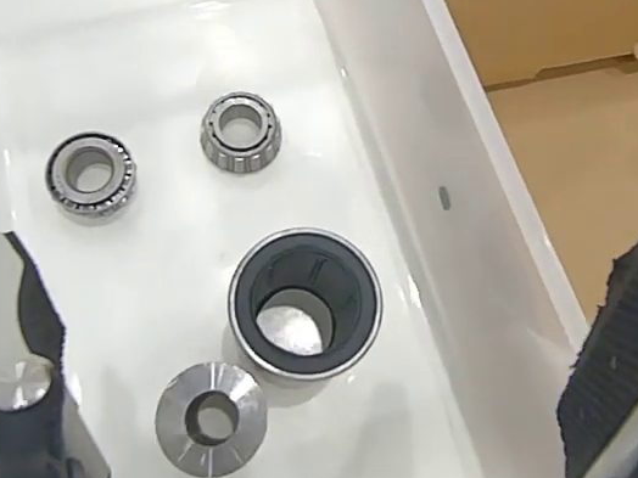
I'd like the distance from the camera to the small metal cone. around 0.197 m
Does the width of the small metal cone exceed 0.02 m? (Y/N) Y
